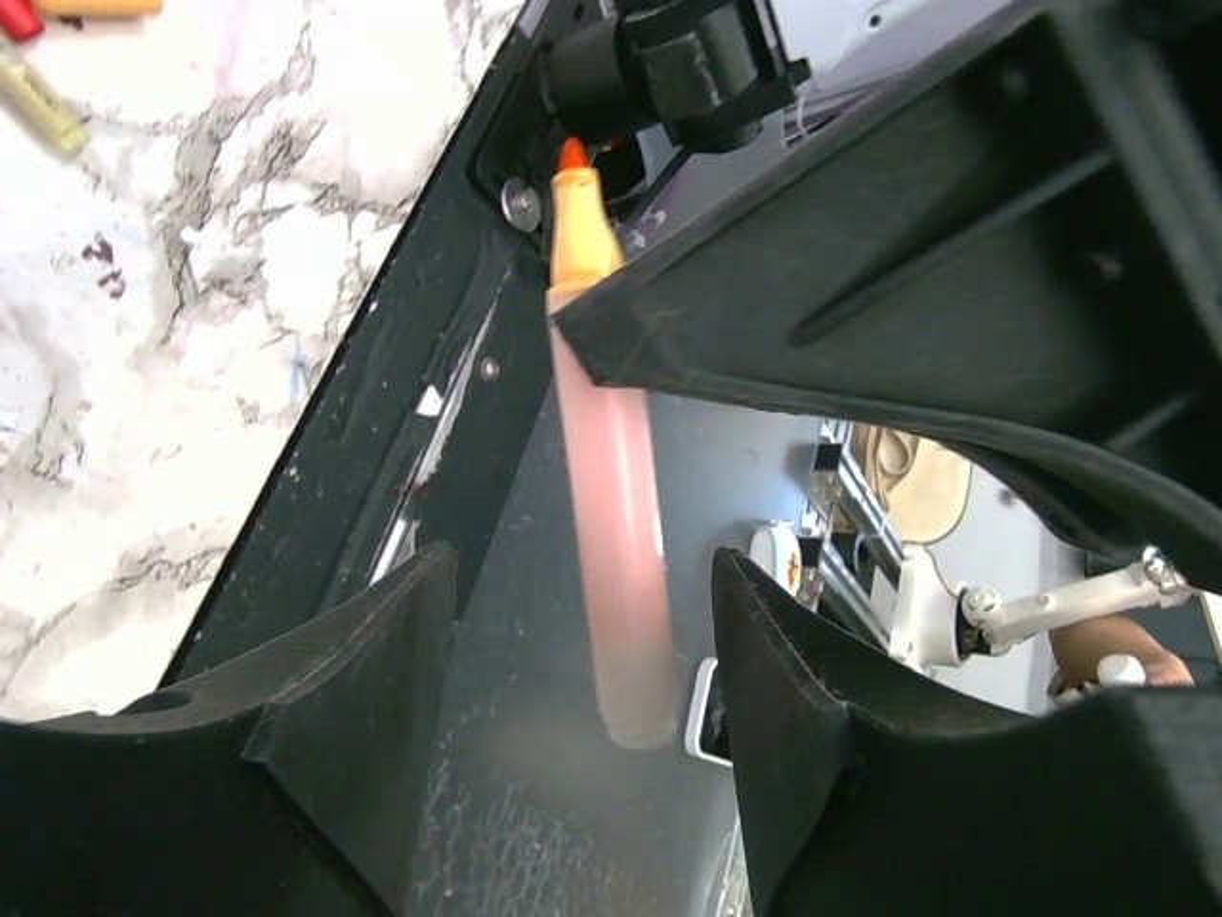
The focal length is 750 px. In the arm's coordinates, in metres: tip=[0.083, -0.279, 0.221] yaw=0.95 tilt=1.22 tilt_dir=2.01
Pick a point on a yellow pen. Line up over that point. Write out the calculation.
Yellow pen: at (35, 100)
Where the gripper would land: (146, 548)
Error right in the image ≈ -0.046 m
Error up in the image ≈ 0.144 m
Image right, in the arm's axes = (cos(yaw), sin(yaw)) = (cos(0.95), sin(0.95)) = (0.582, 0.813)
Image up, in the arm's axes = (-sin(yaw), cos(yaw)) = (-0.813, 0.582)
Move = error right · image right + error up · image up = -0.046 · (0.582, 0.813) + 0.144 · (-0.813, 0.582) = (-0.144, 0.046) m
New position = tip + move = (0.083, -0.279) + (-0.144, 0.046) = (-0.061, -0.233) m
Distance to move = √((-0.144)² + 0.046²) = 0.151 m
Lined up already (within 0.02 m)? 0.151 ≥ 0.02, so no
